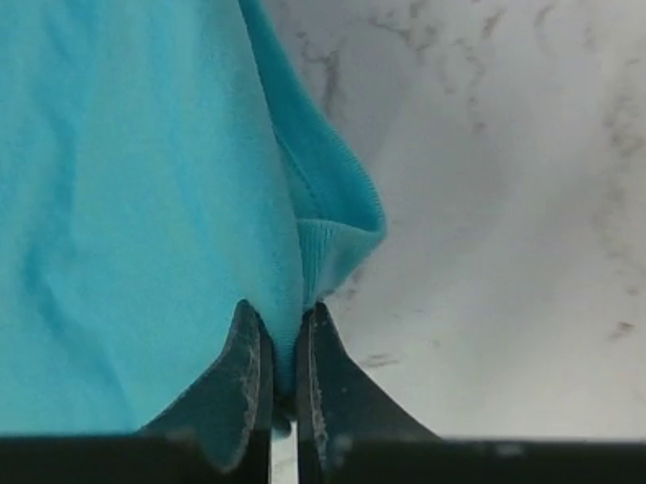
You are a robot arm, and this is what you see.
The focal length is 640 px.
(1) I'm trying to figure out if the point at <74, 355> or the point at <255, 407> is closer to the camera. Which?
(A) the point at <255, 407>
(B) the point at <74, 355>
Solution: A
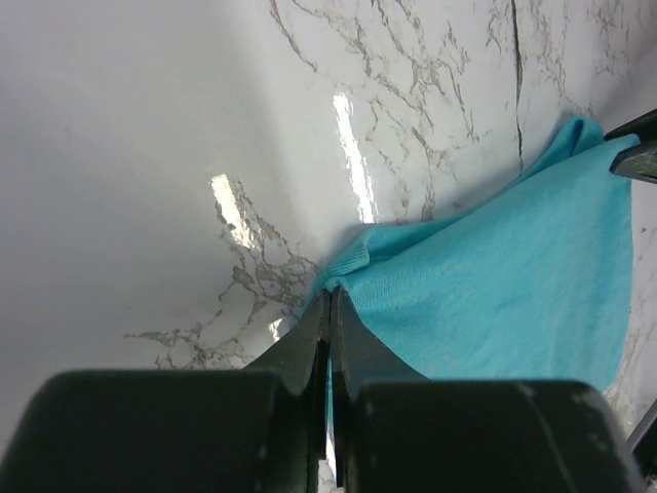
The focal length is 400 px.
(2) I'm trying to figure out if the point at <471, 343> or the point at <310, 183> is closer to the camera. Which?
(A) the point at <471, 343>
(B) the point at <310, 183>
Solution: B
